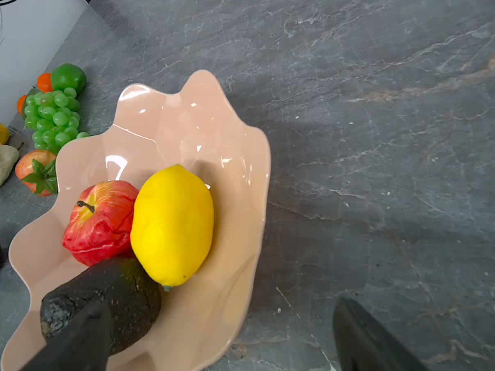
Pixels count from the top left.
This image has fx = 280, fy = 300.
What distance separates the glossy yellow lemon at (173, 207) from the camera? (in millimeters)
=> 193 mm.
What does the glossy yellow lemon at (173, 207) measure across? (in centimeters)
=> 5.8 cm.
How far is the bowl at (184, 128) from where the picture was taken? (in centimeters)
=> 27.0 cm.
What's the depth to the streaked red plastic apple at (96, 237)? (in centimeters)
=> 20.6 cm.
